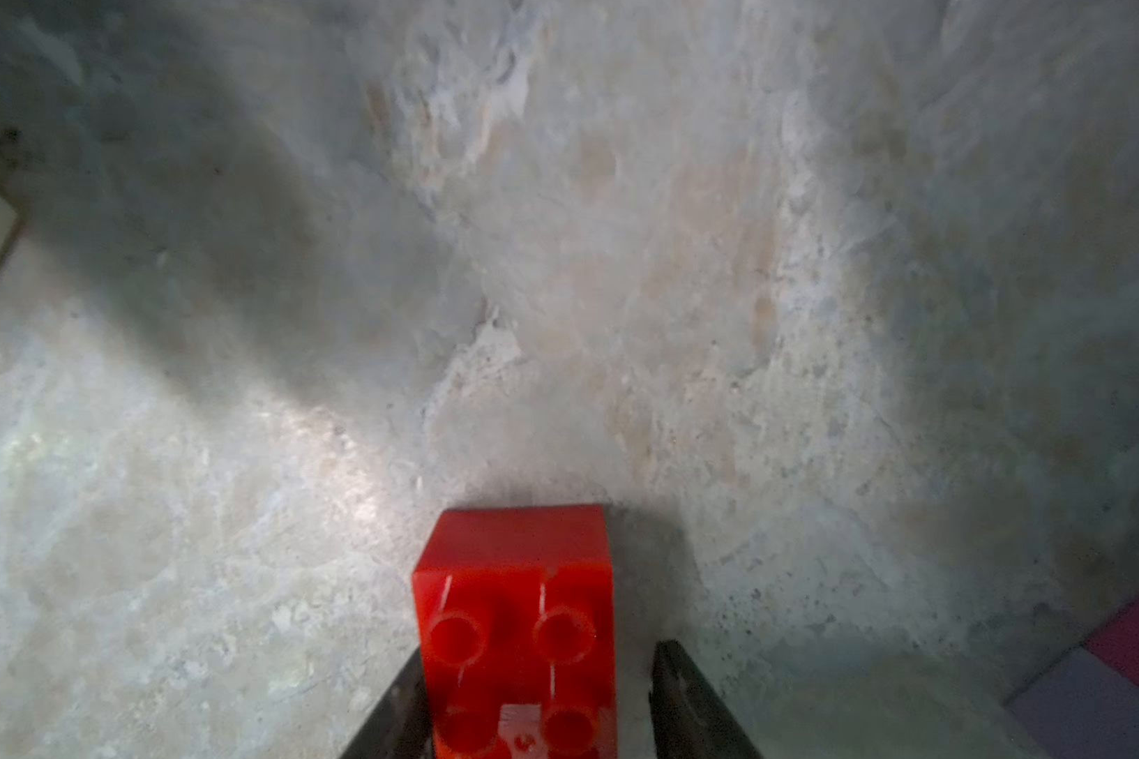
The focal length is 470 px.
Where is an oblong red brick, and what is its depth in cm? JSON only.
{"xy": [516, 566], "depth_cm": 7.2}
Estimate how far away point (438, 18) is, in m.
0.075
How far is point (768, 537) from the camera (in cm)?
9.1
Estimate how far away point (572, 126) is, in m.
0.078
